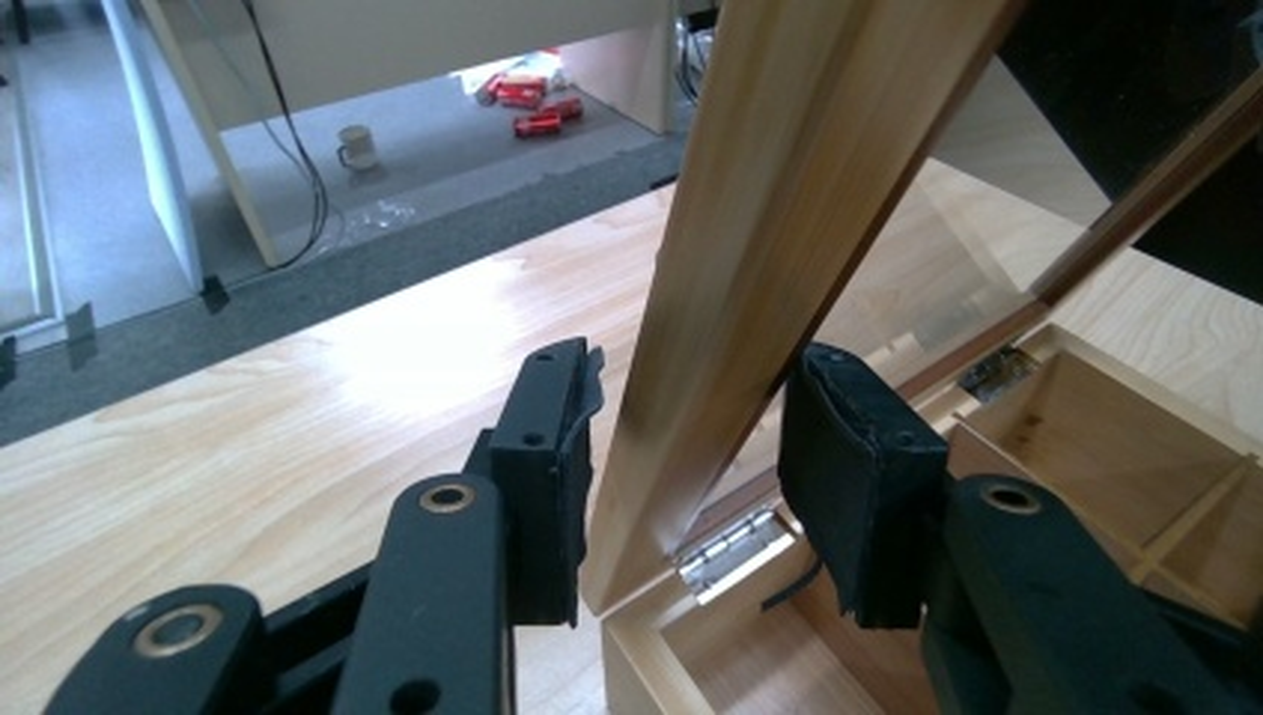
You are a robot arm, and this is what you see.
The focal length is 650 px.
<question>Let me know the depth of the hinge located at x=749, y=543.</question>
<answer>Roughly 0.203 meters.</answer>
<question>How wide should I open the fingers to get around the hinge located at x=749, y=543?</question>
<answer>Looks like 0.015 meters.</answer>
